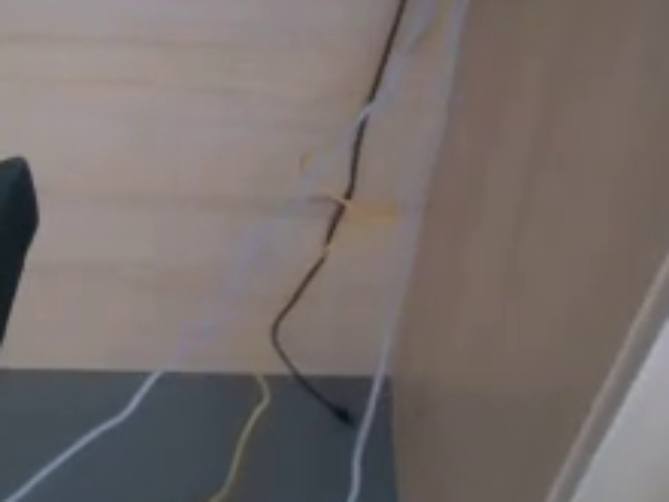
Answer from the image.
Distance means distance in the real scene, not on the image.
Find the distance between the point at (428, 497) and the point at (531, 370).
about 15.4 in
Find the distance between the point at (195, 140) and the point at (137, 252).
about 7.4 in
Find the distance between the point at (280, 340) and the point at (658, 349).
about 32.4 in
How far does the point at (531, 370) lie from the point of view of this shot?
about 25.9 in
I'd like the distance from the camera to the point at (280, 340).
about 49.3 in
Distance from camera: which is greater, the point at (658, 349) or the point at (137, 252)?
the point at (137, 252)
